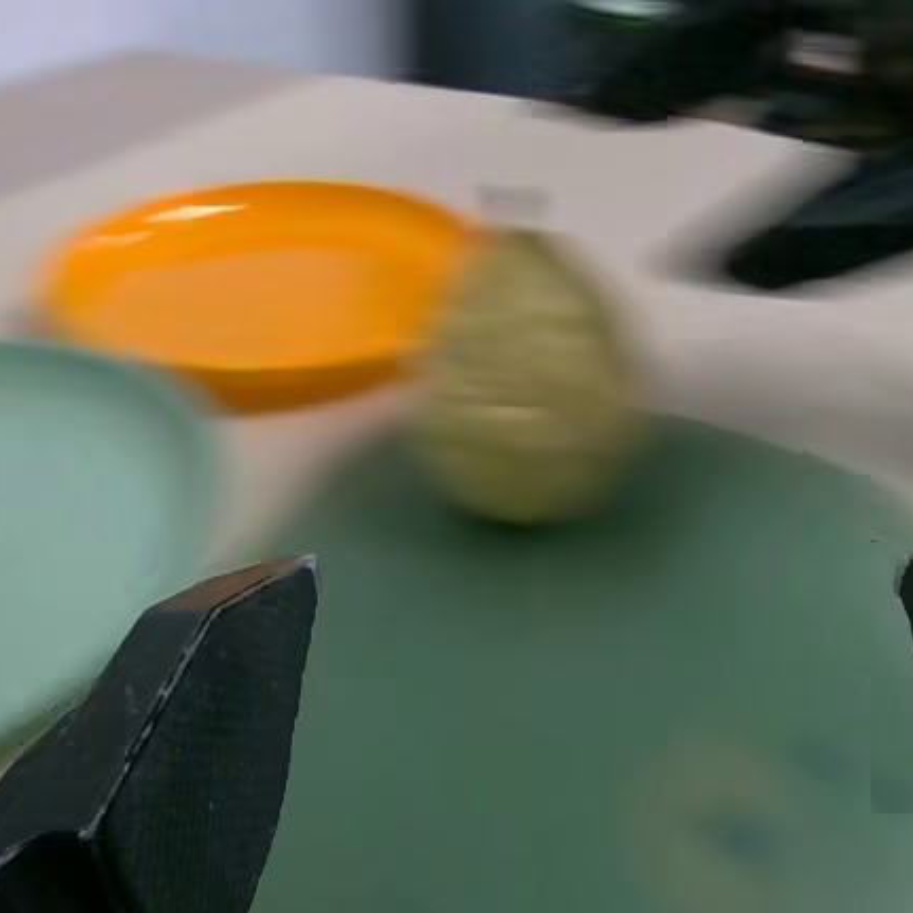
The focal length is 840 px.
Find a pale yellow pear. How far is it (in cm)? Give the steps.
Location: (528, 422)
Endpoints: (433, 335), (640, 438)
Span in the image = √((640 - 433)² + (438 - 335)²) = 231 px
True span ≈ 6.8 cm
Distance = focal length · true span / span in the image = 840 · 6.8 / 231 = 24.7 cm
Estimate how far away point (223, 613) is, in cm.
7.5
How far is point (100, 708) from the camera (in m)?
0.064
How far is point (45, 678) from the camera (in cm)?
21.0
